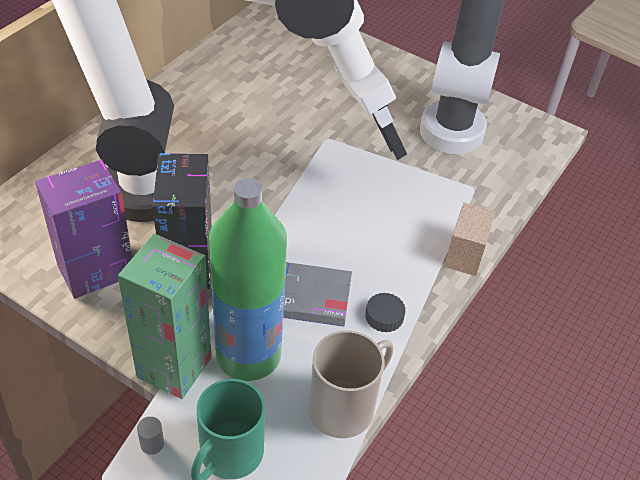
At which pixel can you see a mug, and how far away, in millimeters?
(229,418), 1049 millimeters

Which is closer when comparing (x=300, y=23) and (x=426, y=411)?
(x=300, y=23)

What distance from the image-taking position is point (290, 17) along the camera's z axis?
102.5cm

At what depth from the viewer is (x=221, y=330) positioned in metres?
1.040

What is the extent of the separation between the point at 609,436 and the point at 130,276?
144.0 centimetres

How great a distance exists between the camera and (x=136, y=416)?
76.62 inches

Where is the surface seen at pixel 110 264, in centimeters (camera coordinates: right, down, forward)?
(-28.8, 3.4, 116.2)

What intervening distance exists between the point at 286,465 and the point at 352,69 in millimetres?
511

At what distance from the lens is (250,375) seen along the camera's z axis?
1.093 m

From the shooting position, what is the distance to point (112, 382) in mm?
1918

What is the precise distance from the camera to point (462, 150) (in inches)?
55.44

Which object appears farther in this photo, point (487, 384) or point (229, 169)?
point (487, 384)

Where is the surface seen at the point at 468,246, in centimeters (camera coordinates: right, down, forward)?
(21.1, 0.9, 120.4)

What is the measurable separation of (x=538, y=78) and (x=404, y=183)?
1706mm

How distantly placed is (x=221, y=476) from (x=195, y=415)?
0.092 m

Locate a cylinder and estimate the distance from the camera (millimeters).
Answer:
(150, 435), 997 millimeters

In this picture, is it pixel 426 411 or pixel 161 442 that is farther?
pixel 426 411

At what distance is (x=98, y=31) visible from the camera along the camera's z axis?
1.053 m

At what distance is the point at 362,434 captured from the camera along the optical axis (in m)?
1.061
